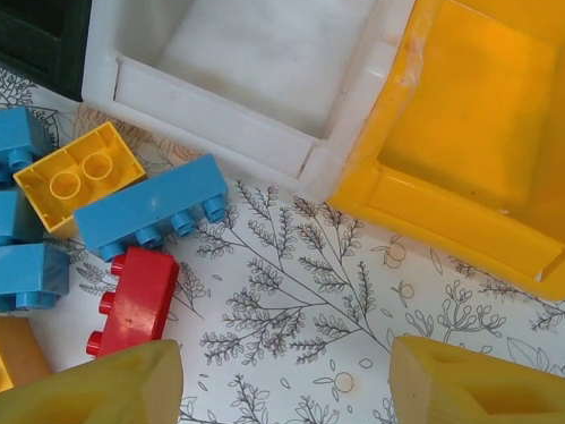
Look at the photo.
The point at (15, 259) appears at a camera distance of 0.175 m.
Comparing the point at (501, 362) with the point at (349, 323), the nearer to the camera is the point at (501, 362).
In the comparison between the point at (94, 374) and the point at (557, 120), the closer to the camera is the point at (94, 374).
The point at (325, 256) sits 0.225 m from the camera.
The point at (94, 374) and the point at (557, 120) are 0.268 m apart.
